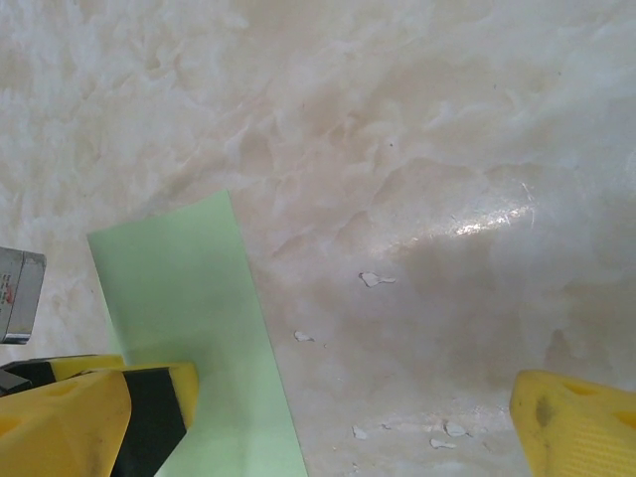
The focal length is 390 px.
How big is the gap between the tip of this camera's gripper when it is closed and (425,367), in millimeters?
91

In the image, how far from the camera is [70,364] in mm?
232

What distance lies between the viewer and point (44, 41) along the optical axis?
0.977 ft

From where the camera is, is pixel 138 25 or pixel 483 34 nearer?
pixel 483 34

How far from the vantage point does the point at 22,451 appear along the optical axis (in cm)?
6.2

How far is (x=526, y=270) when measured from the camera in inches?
5.69

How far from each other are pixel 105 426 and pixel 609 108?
17.0cm

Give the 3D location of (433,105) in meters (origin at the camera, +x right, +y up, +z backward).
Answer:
(0.046, 0.054, -0.155)

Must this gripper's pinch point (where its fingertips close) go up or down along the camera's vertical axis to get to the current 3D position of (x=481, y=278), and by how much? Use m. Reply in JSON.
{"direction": "up", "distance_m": 0.021}

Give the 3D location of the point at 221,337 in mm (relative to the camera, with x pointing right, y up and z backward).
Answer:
(-58, -57, -233)

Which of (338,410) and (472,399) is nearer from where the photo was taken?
(472,399)

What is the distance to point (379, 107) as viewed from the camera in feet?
0.547

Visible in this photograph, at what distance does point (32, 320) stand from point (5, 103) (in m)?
0.270

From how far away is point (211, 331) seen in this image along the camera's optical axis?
237mm

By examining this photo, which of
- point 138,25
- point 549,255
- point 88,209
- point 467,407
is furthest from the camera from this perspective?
point 88,209

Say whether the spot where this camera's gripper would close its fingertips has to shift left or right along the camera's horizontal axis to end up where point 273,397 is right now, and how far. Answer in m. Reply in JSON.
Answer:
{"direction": "left", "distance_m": 0.025}

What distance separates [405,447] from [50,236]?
12.69 inches

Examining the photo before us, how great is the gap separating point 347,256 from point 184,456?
0.637 feet

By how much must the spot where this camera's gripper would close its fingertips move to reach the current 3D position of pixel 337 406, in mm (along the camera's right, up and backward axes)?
(9, -47, -102)

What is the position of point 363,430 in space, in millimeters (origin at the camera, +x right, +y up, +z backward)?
(22, -91, -189)

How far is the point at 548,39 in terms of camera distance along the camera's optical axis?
13.3 centimetres

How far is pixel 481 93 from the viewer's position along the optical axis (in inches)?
5.73

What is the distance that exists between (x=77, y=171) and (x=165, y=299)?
13.0cm

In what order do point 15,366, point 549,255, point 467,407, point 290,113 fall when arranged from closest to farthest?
point 549,255, point 467,407, point 290,113, point 15,366

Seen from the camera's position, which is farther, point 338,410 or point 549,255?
point 338,410

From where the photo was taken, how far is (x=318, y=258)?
191 mm
